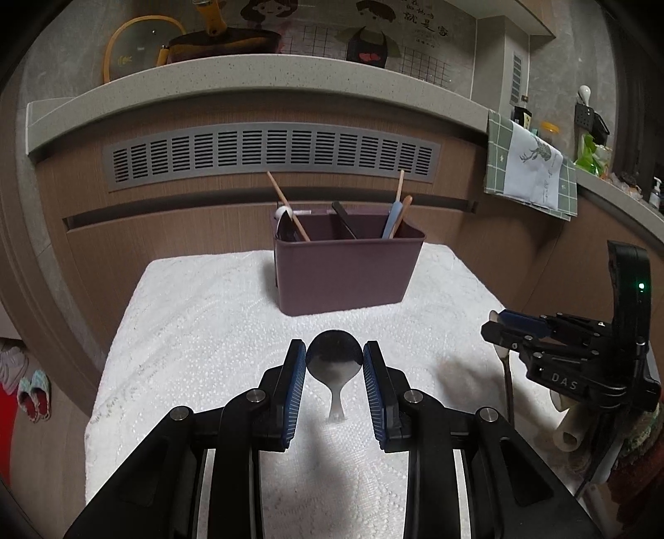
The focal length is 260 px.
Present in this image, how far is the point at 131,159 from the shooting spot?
0.895 feet

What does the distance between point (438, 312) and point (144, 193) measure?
498 millimetres

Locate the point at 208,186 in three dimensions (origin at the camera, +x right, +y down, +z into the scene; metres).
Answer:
(-0.194, -0.147, 0.346)

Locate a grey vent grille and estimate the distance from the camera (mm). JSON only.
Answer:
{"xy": [270, 156], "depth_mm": 349}

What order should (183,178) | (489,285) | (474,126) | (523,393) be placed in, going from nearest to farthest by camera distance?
(523,393) → (183,178) → (474,126) → (489,285)

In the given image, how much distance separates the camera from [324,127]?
343mm

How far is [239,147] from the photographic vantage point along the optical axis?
0.33m

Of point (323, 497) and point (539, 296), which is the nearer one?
point (323, 497)

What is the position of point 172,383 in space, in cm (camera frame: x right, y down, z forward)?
(-16.4, 10.6, 21.0)

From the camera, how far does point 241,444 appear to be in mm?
55

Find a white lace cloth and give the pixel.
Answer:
(199, 332)

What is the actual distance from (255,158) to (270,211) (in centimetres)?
9.4

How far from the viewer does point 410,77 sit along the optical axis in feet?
0.97

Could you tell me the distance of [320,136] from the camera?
1.151ft

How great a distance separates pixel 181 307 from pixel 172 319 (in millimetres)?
25

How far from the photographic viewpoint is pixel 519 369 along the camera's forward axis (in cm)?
26.7

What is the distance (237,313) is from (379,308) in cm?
19.0

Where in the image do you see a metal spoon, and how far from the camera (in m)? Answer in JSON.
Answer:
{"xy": [334, 365], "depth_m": 0.117}

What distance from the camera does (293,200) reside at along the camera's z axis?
1.336 ft

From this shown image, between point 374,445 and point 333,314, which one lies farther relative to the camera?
point 333,314

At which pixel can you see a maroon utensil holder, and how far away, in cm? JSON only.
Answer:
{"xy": [349, 274], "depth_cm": 30.3}
